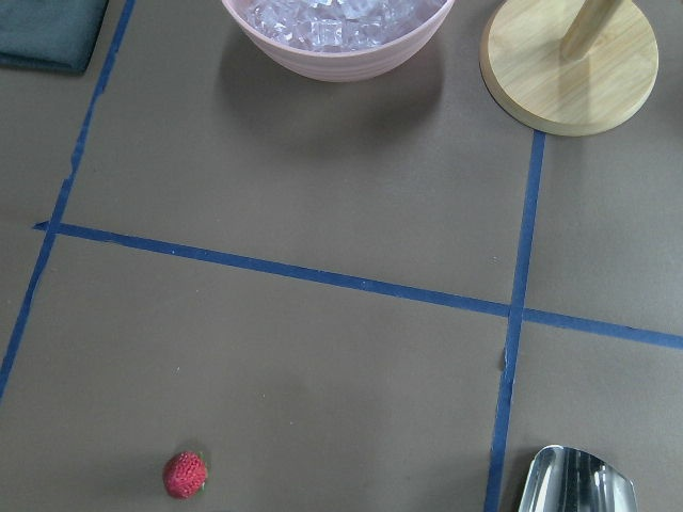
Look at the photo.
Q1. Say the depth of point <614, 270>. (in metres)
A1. Approx. 0.392 m.

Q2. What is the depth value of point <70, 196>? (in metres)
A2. Approx. 0.436 m.

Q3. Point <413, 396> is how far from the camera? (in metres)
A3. Approx. 0.381 m.

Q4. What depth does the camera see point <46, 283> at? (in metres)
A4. Approx. 0.419 m.

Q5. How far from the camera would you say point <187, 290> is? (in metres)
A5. Approx. 0.411 m.

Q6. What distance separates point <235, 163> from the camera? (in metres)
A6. Approx. 0.433 m.

